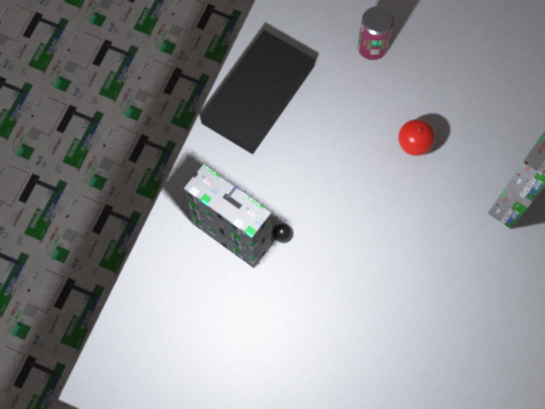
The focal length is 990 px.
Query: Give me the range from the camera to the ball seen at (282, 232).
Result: 1.96 m
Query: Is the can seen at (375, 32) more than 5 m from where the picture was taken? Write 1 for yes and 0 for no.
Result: 0
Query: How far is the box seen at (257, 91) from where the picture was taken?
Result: 2.07 m
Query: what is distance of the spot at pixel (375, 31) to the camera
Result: 2.01 m
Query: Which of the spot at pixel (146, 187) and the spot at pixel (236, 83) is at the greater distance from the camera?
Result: the spot at pixel (146, 187)
